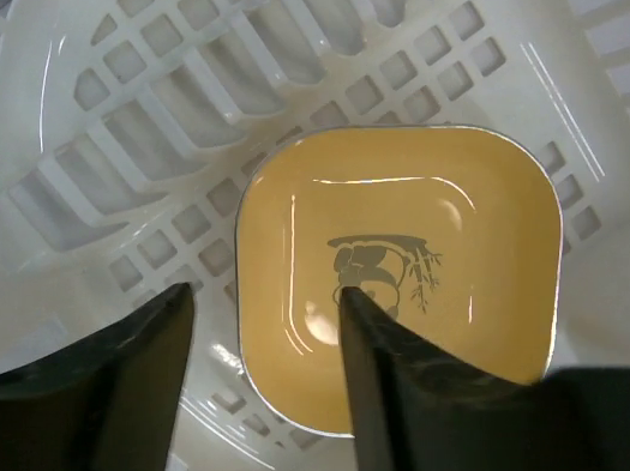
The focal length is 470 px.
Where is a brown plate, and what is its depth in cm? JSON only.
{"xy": [438, 219], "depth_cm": 23.1}
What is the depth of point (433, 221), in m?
0.231
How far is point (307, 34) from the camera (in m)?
0.228
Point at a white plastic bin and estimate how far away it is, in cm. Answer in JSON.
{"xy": [87, 142], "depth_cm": 19.1}
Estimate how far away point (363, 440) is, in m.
0.109
